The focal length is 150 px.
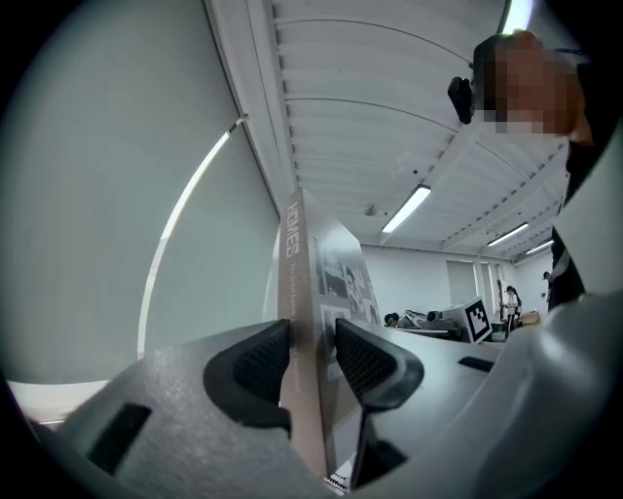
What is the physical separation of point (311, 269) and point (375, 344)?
6.5 centimetres

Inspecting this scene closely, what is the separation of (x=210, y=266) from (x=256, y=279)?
823 millimetres

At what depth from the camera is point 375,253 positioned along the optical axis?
118.19 inches

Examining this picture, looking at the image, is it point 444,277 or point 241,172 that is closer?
point 241,172

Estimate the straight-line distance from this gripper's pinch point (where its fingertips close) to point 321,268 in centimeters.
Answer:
3.7

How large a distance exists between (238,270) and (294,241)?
4.372 feet

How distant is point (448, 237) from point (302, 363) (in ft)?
13.969

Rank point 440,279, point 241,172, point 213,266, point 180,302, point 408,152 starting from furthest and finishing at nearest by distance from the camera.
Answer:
point 440,279, point 408,152, point 241,172, point 213,266, point 180,302

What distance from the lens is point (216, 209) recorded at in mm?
898

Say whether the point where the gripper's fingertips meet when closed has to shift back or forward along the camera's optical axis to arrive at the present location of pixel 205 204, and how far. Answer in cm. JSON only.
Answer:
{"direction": "forward", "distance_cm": 67.7}

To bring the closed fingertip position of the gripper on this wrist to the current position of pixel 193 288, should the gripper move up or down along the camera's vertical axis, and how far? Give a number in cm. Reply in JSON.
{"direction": "down", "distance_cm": 19.2}

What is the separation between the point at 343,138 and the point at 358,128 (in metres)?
0.208

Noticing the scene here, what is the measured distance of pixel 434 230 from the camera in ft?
8.726

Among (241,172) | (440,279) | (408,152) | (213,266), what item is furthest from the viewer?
(440,279)

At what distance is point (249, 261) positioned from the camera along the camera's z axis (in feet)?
4.858

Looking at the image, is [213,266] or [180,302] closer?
[180,302]

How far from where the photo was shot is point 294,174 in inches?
72.81

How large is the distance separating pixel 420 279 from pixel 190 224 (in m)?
3.807

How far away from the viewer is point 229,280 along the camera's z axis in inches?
43.65

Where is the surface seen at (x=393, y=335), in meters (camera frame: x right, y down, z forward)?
(0.044, 0.047, 0.066)

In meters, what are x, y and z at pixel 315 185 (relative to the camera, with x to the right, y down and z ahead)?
(0.071, -0.941, 2.134)

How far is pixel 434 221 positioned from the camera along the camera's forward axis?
2.407 m

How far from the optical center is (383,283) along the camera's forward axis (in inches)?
108.60

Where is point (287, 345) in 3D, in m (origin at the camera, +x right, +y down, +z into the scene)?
(-0.017, 0.069, 0.092)

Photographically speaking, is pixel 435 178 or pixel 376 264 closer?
pixel 435 178

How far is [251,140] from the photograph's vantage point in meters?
1.139

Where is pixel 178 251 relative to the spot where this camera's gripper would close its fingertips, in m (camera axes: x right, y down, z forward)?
(-0.698, -0.031, 0.504)
